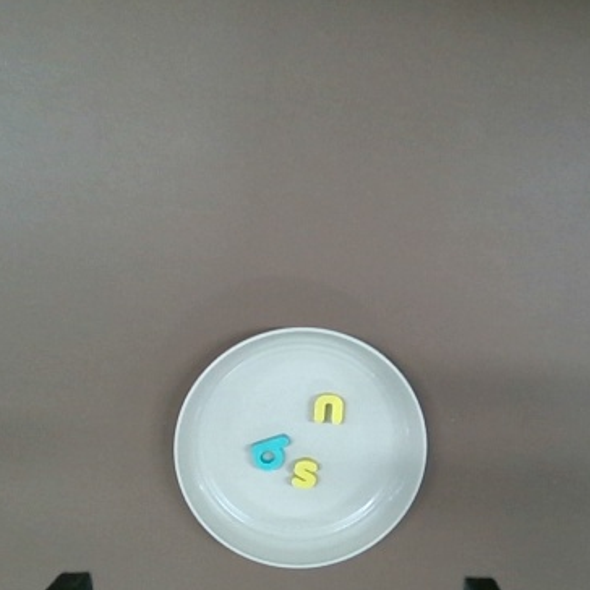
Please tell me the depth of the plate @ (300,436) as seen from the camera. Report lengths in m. 0.510 metres
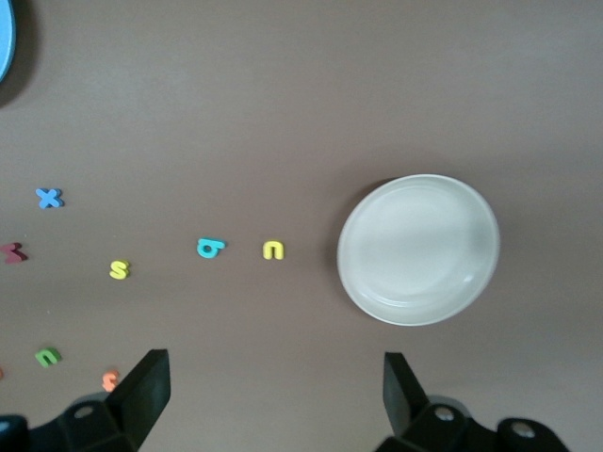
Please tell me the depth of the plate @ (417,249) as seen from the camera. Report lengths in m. 0.467 metres
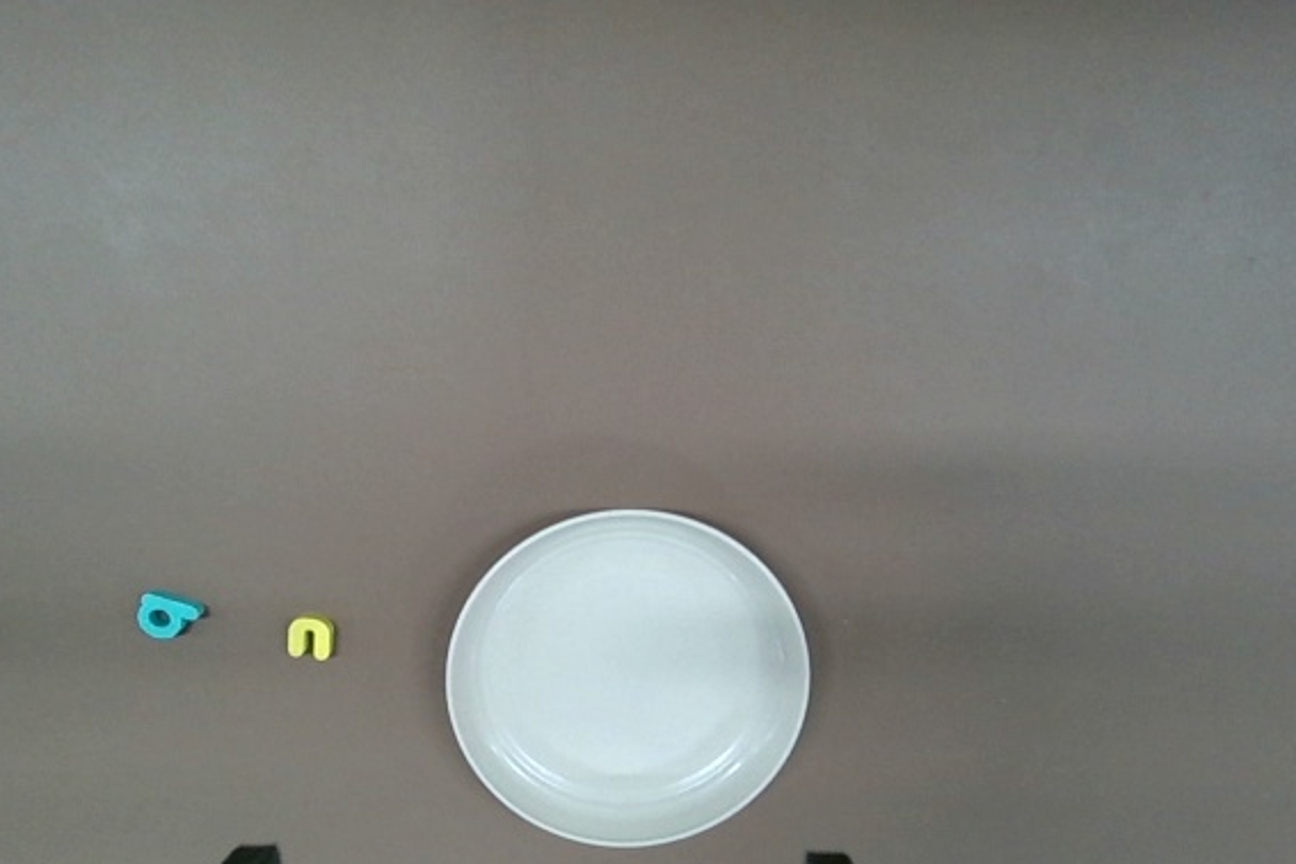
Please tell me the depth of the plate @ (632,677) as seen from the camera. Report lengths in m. 0.502 metres
